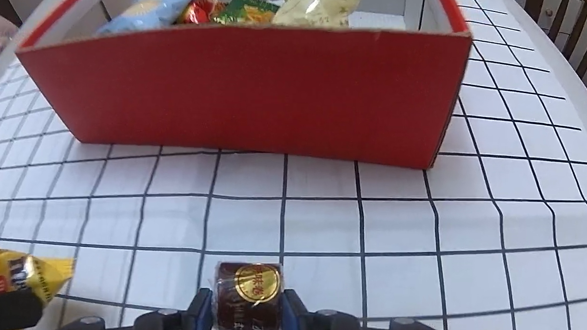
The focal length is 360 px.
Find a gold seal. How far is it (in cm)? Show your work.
Position in the image: (256, 282)
Opposite edges: (234, 284), (279, 284)
Apparent size = 279 - 234 = 45 px
Physical size ~ 1.9 cm
Depth = focal length * physical size / apparent size = 360 * 1.9 / 45 = 15.2 cm
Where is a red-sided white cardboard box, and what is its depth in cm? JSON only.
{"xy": [364, 95], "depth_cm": 17.4}
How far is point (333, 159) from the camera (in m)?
0.236
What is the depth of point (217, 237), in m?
0.222
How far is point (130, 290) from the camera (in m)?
0.214
